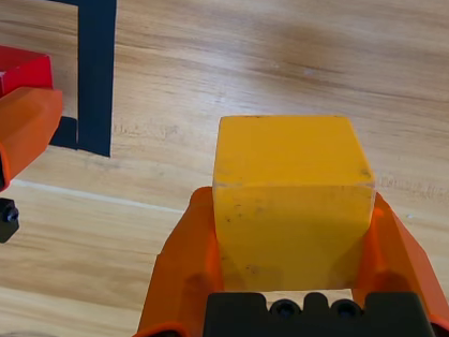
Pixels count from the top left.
the yellow cube located at x=293, y=176 measured width (mm): 42
viewer distance to the yellow cube located at x=293, y=176 (mm): 110
